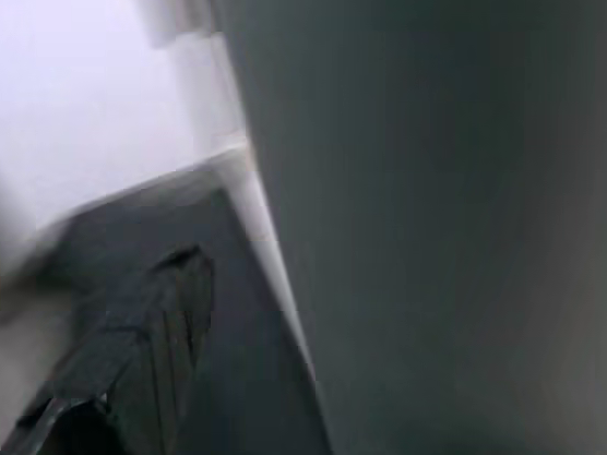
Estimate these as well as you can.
the spot at pixel (159, 450) observed depth ... 67 mm
distance between the spot at pixel (530, 55) and the spot at pixel (159, 450) ... 69 mm
farther from lens, the spot at pixel (74, 368) or the spot at pixel (551, 148) ... the spot at pixel (74, 368)
camera depth of the spot at pixel (167, 350) ... 74 mm
the spot at pixel (426, 56) or the spot at pixel (15, 448) farther away ... the spot at pixel (15, 448)
